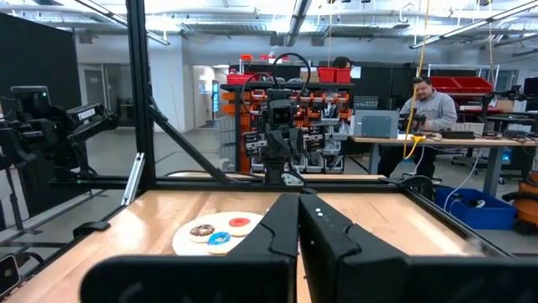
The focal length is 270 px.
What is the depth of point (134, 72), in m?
0.702
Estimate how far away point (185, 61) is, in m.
4.940
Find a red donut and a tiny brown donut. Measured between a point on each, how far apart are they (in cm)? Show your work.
Red donut: pixel (238, 222), depth ≈ 53.3 cm
Tiny brown donut: pixel (204, 230), depth ≈ 50.8 cm
Difference in the image plane ≈ 6.0 cm
Depth difference = 53.3 - 50.8 = 2.5 cm
Total distance = √(difference in the image plane² + depth difference²) = √(6.0² + 2.5²) = 6.5 cm
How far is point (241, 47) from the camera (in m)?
4.940
